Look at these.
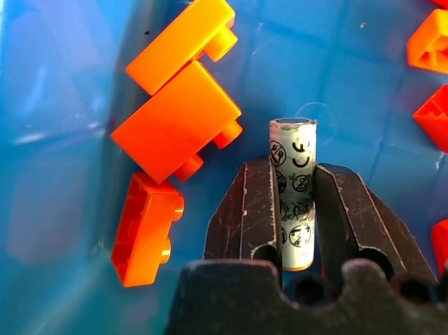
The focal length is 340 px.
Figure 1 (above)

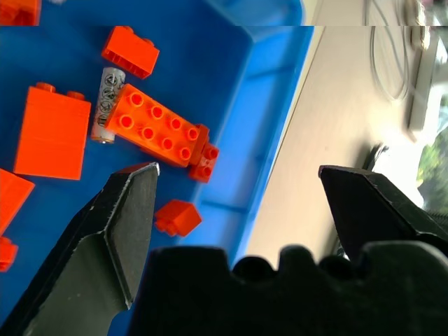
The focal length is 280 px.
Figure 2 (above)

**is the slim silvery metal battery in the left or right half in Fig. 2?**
left

